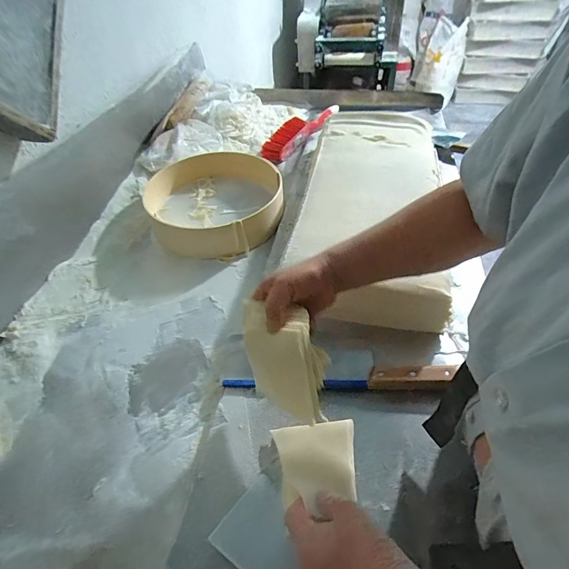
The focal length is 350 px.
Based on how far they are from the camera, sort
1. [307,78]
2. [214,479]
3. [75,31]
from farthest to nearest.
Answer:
[307,78], [75,31], [214,479]

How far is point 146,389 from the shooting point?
1.693ft

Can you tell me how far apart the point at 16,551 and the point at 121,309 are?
34.1cm

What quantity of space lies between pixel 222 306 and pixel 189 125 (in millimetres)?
599

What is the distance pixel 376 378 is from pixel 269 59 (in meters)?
2.204

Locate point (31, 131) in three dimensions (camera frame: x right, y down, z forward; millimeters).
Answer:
(-388, -235, 542)

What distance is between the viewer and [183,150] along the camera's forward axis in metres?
0.887

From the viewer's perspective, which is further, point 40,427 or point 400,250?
point 40,427

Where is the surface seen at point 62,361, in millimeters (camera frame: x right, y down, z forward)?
(-347, 121, 552)

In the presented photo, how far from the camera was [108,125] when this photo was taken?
0.766m

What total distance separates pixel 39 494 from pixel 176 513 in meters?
0.177

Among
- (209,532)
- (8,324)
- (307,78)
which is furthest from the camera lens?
(307,78)

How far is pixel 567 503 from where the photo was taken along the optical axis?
17.5cm

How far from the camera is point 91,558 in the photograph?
381 mm

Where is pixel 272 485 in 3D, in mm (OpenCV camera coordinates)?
(-14, 234, 412)

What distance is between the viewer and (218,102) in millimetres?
1031

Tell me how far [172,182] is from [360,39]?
63.34 inches

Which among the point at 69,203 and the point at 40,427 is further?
the point at 69,203

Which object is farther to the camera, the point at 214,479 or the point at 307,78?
the point at 307,78

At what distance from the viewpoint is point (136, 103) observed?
2.733 ft

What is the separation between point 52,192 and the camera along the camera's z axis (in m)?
0.646

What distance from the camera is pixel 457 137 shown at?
37.63 inches

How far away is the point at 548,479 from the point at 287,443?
0.288 m
